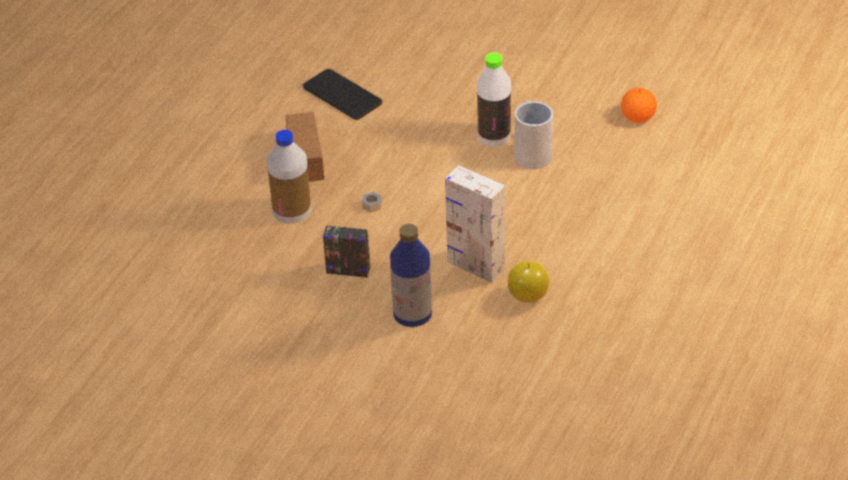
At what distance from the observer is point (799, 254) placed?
3.18 metres

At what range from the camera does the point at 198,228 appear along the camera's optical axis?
128.72 inches

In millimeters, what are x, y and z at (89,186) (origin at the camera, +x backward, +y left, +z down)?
(-3359, 601, -96)

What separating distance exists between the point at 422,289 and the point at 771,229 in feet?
2.10

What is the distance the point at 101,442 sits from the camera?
291.6cm

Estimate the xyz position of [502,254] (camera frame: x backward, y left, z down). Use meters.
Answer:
(-3.138, -0.132, 0.024)

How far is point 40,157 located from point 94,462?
0.75 meters

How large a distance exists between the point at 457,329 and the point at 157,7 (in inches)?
42.89

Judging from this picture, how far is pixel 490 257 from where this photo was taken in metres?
3.11

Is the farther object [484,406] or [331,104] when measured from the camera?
[331,104]

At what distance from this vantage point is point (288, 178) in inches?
125.97

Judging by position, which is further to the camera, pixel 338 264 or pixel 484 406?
pixel 338 264

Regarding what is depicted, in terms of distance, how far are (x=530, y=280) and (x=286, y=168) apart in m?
0.47

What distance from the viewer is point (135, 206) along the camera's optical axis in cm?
331.6

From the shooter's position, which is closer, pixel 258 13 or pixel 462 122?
pixel 462 122

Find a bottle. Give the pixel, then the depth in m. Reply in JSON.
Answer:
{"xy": [411, 279], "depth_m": 3.003}

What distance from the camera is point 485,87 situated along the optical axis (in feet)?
10.90

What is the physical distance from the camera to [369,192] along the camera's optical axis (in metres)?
3.33
